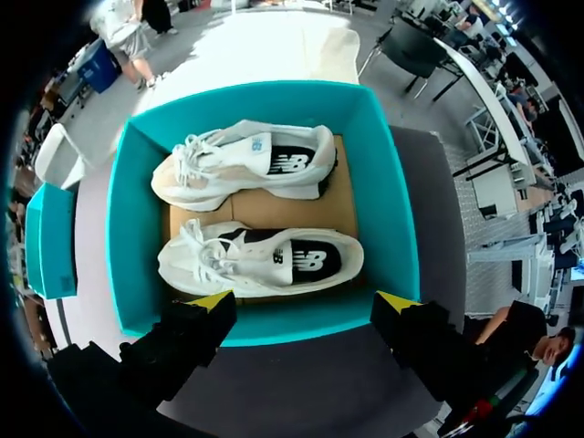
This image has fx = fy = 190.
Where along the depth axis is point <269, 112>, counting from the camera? 254 millimeters.
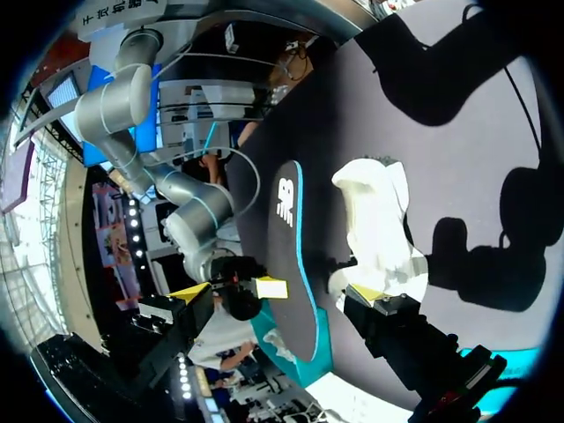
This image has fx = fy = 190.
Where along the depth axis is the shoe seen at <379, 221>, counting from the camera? 233 millimeters.
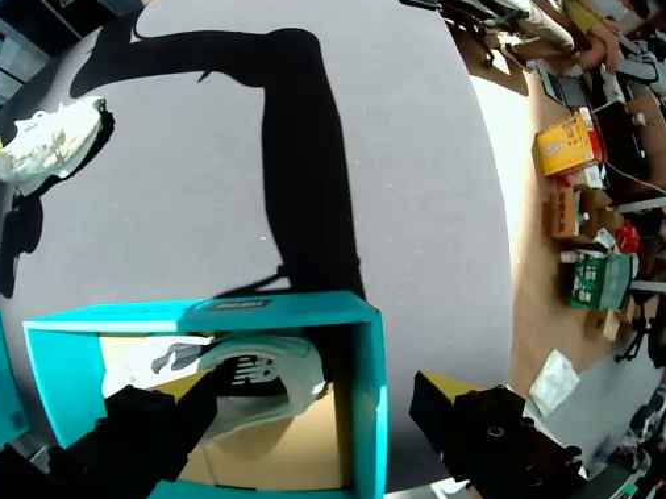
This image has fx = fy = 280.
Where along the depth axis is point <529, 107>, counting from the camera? 1191 millimeters.
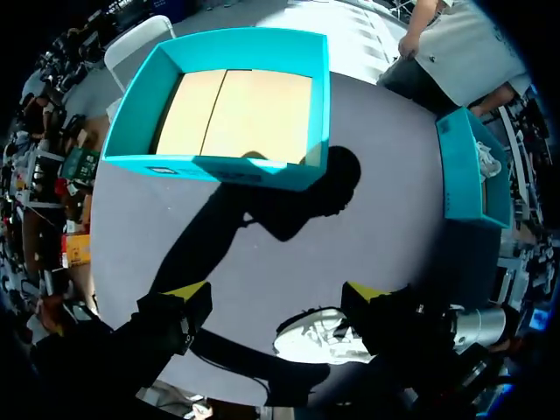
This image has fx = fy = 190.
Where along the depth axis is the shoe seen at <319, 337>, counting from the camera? 279 millimeters.
